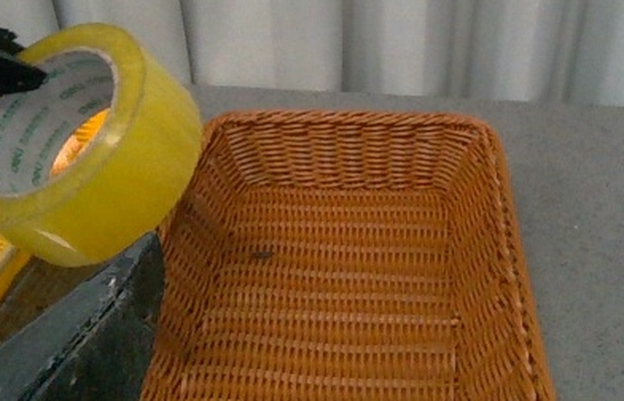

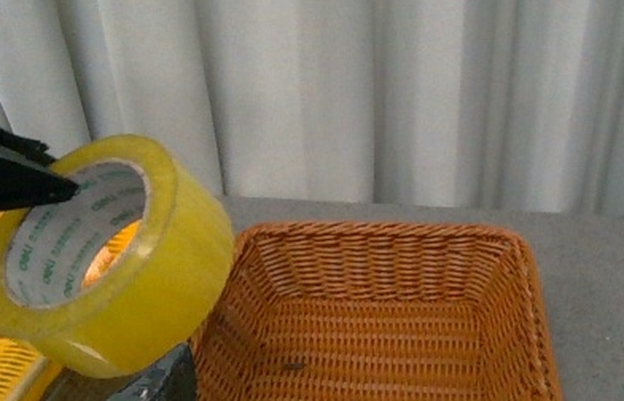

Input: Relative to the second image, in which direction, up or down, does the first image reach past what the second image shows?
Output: down
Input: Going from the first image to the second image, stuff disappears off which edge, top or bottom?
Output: bottom
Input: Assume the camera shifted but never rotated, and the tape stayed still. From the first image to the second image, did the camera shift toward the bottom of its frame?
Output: no
